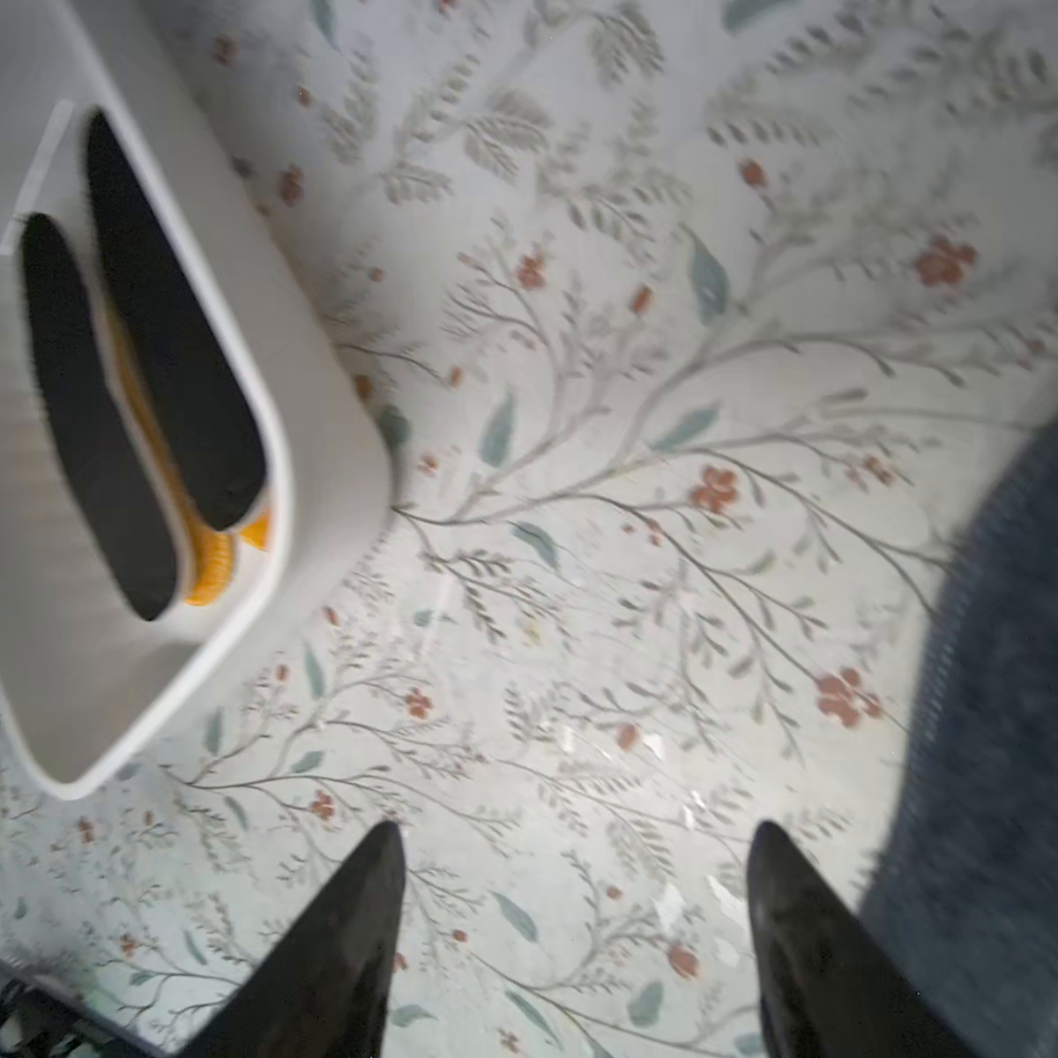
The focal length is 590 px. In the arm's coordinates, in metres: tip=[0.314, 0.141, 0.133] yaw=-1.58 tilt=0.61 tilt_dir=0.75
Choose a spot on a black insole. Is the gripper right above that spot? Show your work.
Black insole: at (198, 402)
Where the gripper would land: (740, 665)
Gap right in the picture ≈ -0.244 m
Gap up in the picture ≈ 0.095 m
Picture right, in the arm's axes = (cos(yaw), sin(yaw)) = (cos(-1.58), sin(-1.58)) = (-0.009, -1.000)
Picture up, in the arm's axes = (-sin(yaw), cos(yaw)) = (1.000, -0.009)
Move = gap right × picture right + gap up × picture up = -0.244 × (-0.009, -1.000) + 0.095 × (1.000, -0.009) = (0.097, 0.243) m
Goal = tip + move = (0.314, 0.141) + (0.097, 0.243) = (0.411, 0.384) m
Length of the move = √(0.097² + 0.243²) = 0.262 m
Lined up (within 0.02 m)? 0.262 ≥ 0.02, so no
